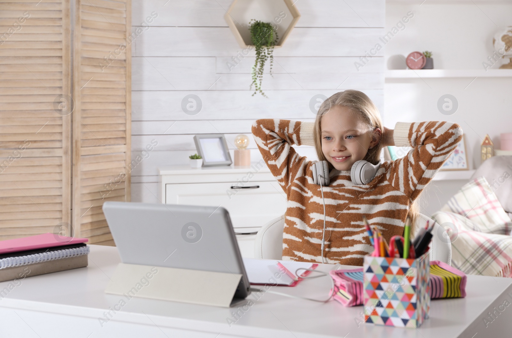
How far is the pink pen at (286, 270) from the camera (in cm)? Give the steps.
Edges: (277, 263), (297, 281)
Actual span parallel to the image plane: about 6.2 cm
Span in pixels = sqrt((297 - 277)^2 + (281 - 263)^2) = 27 px
Focal length: about 450 px
Depth = focal length * actual span / span in pixels = 450 * 6.2 / 27 = 103.3 cm
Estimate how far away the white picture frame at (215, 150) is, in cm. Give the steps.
Edges: (194, 136), (232, 163)
Actual span parallel to the image plane: about 31.0 cm
Span in pixels = sqrt((232 - 194)^2 + (163 - 136)^2) = 47 px
Depth = focal length * actual span / span in pixels = 450 * 31.0 / 47 = 296.8 cm
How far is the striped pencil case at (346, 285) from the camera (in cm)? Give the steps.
Edges: (347, 269), (347, 307)
Actual span parallel to the image plane: about 7.0 cm
Span in pixels = 307 - 269 = 38 px
Depth = focal length * actual span / span in pixels = 450 * 7.0 / 38 = 82.9 cm
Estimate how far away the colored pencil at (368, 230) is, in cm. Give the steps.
Edges: (363, 216), (373, 245)
Actual span parallel to the image plane: about 5.2 cm
Span in pixels = sqrt((373 - 363)^2 + (245 - 216)^2) = 31 px
Depth = focal length * actual span / span in pixels = 450 * 5.2 / 31 = 75.5 cm
